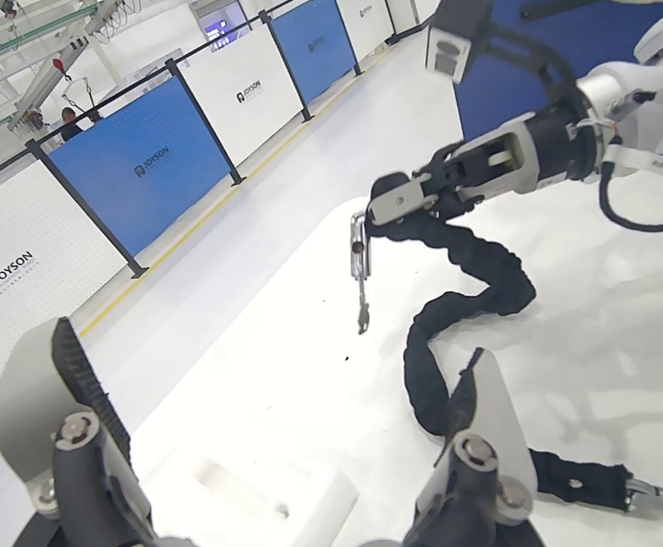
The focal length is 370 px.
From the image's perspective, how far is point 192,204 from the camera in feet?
10.920

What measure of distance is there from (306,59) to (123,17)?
3.021 metres

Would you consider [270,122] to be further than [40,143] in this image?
Yes

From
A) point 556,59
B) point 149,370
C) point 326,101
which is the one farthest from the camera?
point 326,101

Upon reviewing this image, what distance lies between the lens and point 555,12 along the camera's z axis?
0.620 meters

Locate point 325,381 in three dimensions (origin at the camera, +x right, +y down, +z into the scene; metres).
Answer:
(-0.006, 0.118, 0.393)

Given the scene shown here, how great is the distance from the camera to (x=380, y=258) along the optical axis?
1.816ft

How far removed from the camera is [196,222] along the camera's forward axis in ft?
11.169

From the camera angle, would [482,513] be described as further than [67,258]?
No

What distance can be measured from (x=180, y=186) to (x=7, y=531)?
2.731 meters

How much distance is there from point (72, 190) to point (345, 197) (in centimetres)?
194.9

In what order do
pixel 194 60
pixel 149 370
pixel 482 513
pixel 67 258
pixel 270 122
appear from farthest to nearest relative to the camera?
pixel 270 122, pixel 194 60, pixel 67 258, pixel 149 370, pixel 482 513

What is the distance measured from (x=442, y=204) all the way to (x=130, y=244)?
307.1cm

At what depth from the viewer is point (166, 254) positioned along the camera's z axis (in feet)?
10.058

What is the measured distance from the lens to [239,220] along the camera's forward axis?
9.672 feet

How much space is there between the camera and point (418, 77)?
393.3 centimetres

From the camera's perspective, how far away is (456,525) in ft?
0.222

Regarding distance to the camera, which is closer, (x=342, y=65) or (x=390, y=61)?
(x=342, y=65)

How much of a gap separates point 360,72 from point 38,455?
5.997 metres

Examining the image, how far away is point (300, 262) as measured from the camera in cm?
64.2

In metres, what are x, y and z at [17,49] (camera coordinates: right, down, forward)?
(-4.052, -2.973, 4.436)

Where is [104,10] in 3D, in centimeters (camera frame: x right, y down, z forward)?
(-306.0, -361.9, 492.9)

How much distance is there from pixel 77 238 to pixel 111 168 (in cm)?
61.5
